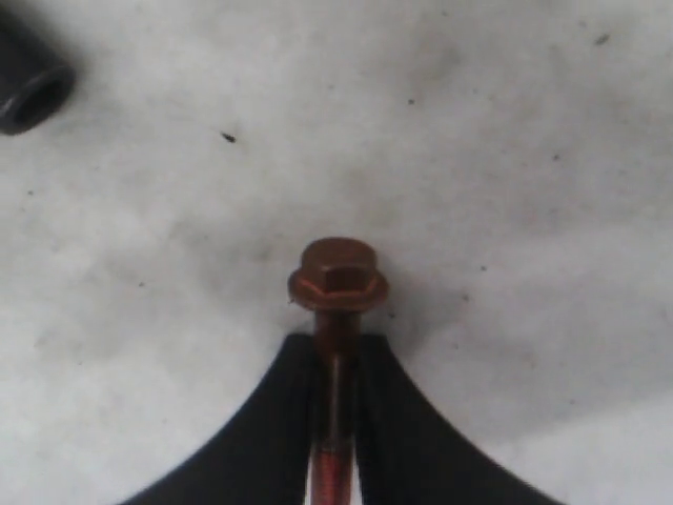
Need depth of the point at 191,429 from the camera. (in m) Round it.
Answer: Roughly 0.13 m.
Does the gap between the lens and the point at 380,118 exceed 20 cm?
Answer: no
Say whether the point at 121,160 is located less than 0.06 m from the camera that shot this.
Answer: no
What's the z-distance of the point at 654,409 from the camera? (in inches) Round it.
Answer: About 5 in.
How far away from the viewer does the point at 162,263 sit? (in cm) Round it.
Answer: 12 cm, roughly.
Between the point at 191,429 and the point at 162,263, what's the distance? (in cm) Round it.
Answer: It comes to 4 cm.
